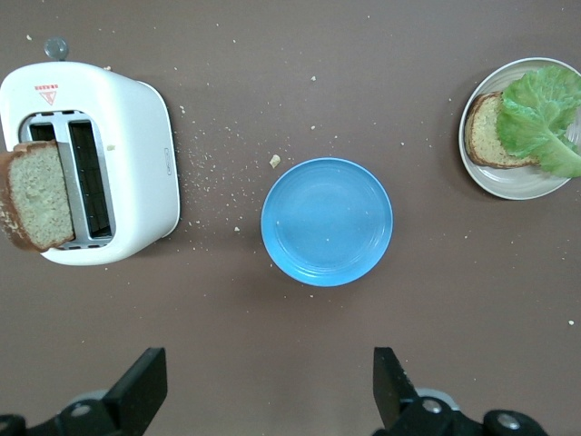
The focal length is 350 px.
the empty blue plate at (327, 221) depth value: 21.5 inches.
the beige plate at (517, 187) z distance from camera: 20.8 inches.
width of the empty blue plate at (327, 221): 7.8 inches.
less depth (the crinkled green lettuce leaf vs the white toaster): The white toaster.
